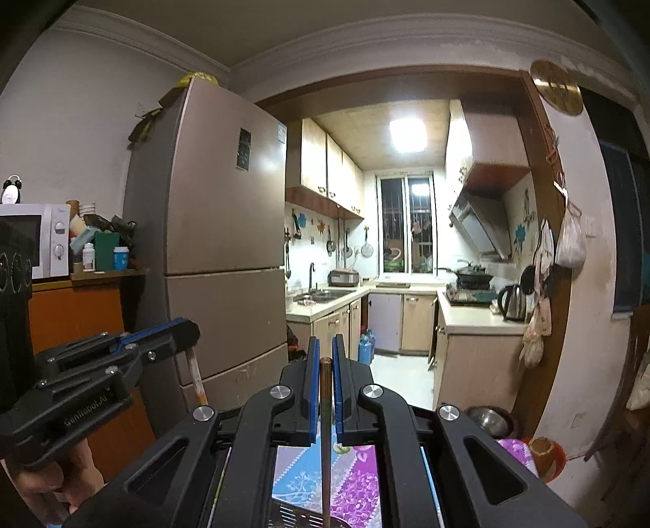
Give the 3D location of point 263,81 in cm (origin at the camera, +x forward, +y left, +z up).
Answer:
(122.9, 39.5, 126.9)

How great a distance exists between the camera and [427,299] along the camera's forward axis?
2528 mm

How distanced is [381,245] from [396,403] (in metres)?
3.325

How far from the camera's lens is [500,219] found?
4.962 ft

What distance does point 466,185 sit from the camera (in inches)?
56.99

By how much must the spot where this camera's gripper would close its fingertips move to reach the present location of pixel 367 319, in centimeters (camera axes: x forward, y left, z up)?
(270.1, -50.2, -46.0)

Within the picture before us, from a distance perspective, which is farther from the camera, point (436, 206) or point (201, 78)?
point (436, 206)

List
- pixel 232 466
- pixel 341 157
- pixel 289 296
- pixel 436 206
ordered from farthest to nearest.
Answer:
pixel 436 206 → pixel 341 157 → pixel 289 296 → pixel 232 466

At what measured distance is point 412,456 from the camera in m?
0.050

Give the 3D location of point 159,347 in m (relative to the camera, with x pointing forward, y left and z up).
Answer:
(0.113, 0.091, -0.039)

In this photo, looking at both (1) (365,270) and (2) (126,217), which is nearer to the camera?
(2) (126,217)

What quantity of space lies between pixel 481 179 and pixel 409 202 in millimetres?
1848

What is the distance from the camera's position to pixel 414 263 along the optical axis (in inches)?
124.57

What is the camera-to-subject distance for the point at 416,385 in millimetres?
1986

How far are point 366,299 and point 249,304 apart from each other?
2.040 m

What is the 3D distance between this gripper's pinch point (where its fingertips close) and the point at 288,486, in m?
0.421

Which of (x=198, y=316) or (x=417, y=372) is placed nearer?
(x=198, y=316)

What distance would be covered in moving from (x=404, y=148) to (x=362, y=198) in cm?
89.1

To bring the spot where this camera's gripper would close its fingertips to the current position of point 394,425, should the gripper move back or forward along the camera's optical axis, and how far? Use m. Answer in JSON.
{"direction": "back", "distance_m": 0.067}

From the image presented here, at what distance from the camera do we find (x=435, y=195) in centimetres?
289.5

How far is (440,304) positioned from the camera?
1.814 meters

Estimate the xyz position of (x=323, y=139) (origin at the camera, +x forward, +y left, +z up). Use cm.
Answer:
(198.8, -0.2, 122.3)

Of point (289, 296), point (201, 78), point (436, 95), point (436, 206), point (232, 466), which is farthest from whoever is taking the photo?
point (436, 206)

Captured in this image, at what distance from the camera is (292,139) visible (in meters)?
1.677

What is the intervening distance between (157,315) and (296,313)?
3.137ft

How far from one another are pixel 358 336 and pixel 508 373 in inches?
61.92

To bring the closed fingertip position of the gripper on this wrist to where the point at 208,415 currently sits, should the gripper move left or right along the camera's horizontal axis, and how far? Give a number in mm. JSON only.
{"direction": "left", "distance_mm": 37}
